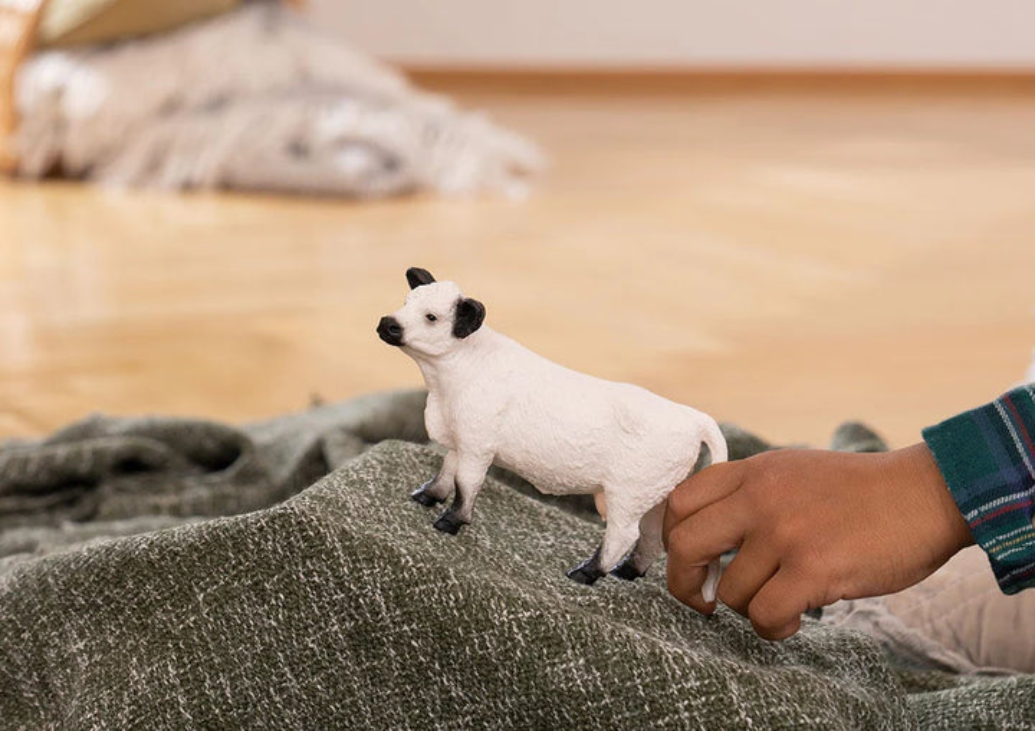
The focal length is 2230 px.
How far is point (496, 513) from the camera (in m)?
0.684
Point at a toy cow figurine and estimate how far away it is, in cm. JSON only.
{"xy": [544, 427], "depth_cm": 63.3}
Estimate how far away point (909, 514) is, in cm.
64.2
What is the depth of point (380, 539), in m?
0.625
